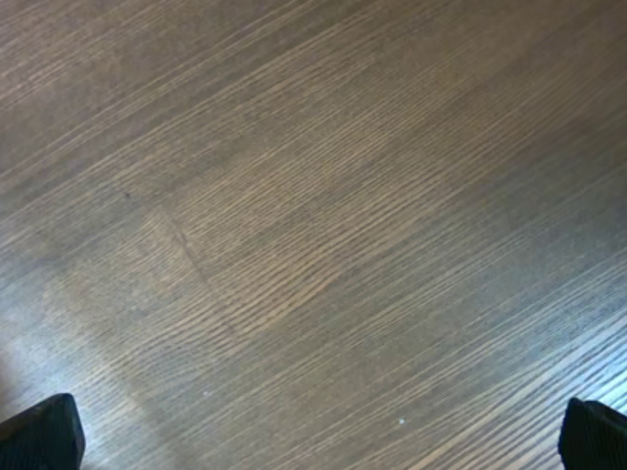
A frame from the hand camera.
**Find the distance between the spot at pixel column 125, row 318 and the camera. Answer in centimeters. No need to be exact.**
It's about 31 centimeters away.

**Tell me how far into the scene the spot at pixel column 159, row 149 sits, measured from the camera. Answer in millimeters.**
320 millimeters or so.

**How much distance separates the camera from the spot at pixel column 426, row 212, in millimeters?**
Roughly 312 millimeters.

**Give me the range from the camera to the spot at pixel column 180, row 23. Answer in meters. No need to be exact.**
Approximately 0.33 meters.

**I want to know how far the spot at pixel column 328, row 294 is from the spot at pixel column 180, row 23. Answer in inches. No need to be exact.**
I'd say 8 inches.

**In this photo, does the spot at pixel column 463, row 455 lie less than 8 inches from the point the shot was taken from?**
No.

